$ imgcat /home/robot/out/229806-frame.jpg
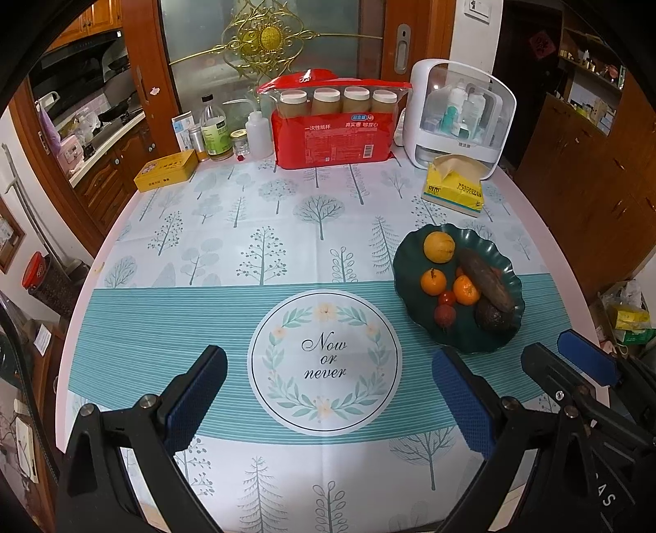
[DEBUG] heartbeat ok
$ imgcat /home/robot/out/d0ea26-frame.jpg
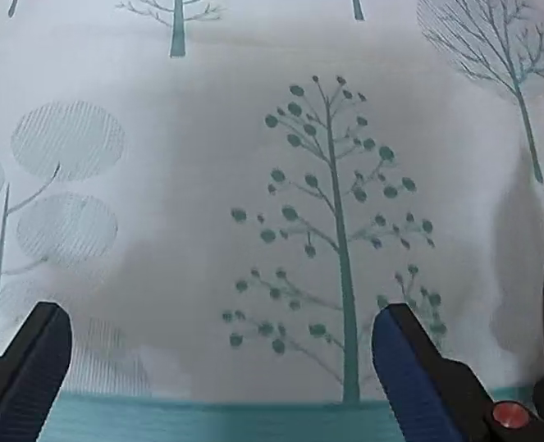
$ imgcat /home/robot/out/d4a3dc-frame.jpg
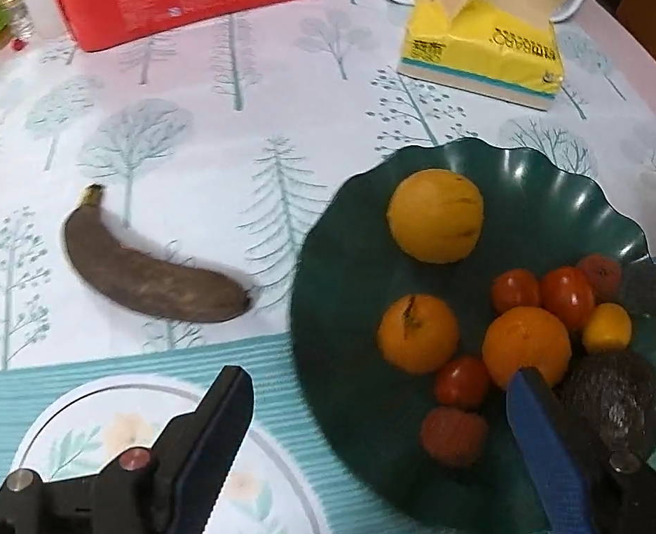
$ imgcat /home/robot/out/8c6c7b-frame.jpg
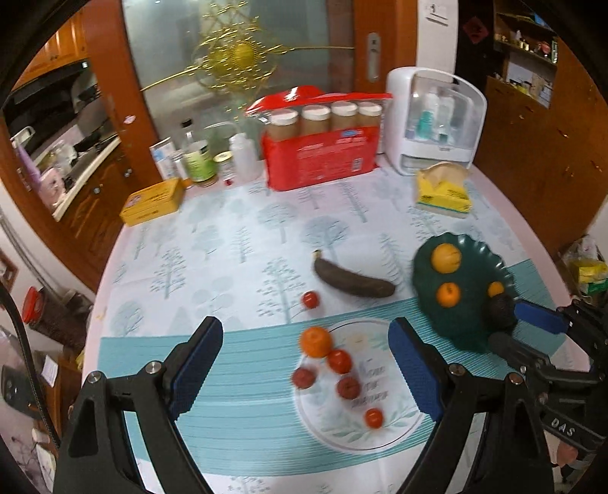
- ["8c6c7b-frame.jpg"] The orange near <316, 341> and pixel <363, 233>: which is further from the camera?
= pixel <363, 233>
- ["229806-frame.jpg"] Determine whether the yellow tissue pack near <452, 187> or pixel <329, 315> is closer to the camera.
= pixel <329, 315>
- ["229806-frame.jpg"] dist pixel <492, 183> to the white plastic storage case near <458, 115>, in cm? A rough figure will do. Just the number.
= 21
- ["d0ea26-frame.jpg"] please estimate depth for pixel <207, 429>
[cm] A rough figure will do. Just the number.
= 16
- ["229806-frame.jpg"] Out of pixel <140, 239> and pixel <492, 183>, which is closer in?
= pixel <140, 239>
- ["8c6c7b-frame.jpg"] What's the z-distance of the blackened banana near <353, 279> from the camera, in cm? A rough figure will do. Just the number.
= 34
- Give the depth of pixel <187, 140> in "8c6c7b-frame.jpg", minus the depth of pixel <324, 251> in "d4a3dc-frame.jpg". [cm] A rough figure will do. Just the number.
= 25
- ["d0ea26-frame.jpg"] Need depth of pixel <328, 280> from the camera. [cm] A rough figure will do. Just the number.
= 18
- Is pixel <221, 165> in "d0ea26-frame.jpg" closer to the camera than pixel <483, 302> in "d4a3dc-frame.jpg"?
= Yes
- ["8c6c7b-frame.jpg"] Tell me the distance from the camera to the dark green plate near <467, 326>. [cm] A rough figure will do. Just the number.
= 29
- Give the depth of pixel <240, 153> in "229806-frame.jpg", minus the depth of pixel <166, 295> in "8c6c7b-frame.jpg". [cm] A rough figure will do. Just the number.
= 22
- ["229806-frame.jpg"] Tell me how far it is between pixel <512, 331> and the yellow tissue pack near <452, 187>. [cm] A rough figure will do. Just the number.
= 30
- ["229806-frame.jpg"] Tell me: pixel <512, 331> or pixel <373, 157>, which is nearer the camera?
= pixel <512, 331>
